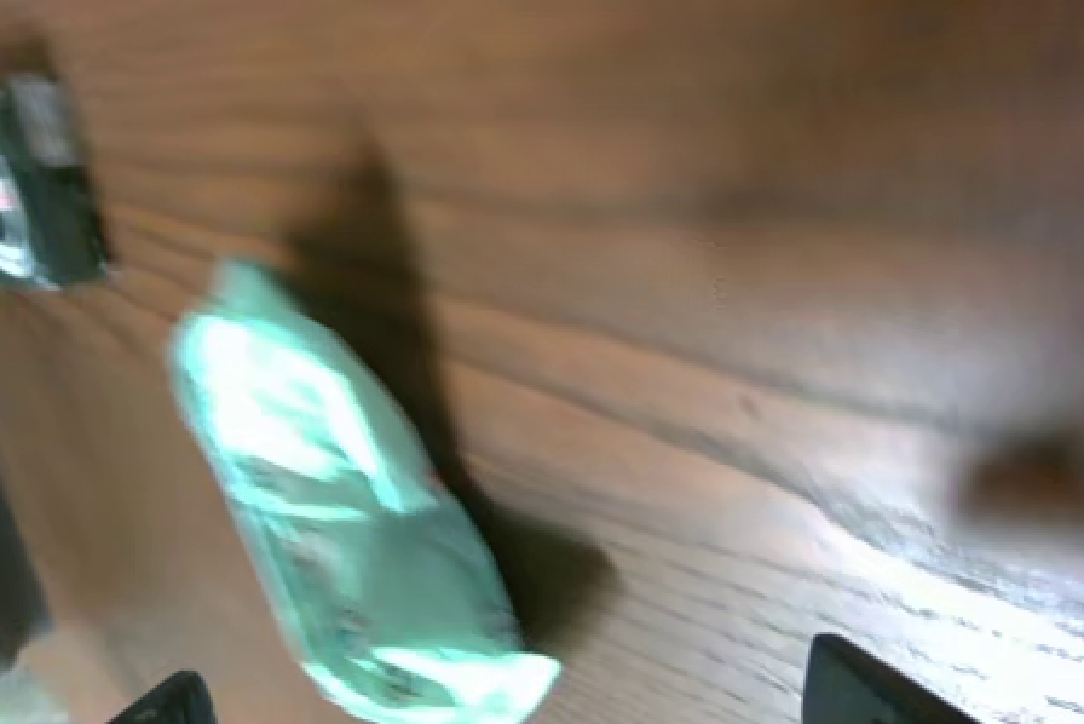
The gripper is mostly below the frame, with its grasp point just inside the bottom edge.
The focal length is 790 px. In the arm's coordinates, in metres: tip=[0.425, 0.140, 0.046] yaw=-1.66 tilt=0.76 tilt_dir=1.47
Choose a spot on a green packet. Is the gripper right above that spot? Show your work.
Green packet: pixel (373, 560)
Going straight down, the gripper lands at: (714, 544)
Error right in the image ≈ -0.059 m
Error up in the image ≈ -0.017 m
Image right, in the arm's axes = (cos(yaw), sin(yaw)) = (cos(-1.66), sin(-1.66)) = (-0.089, -0.996)
Image up, in the arm's axes = (-sin(yaw), cos(yaw)) = (0.996, -0.089)
Move = error right × image right + error up × image up = -0.059 × (-0.089, -0.996) + (-0.017) × (0.996, -0.089) = (-0.012, 0.060) m
Goal = tip + move = (0.425, 0.140) + (-0.012, 0.060) = (0.413, 0.200) m
Length of the move = √((-0.012)² + 0.060²) = 0.061 m
Lined up (within 0.02 m)? 0.061 ≥ 0.02, so no
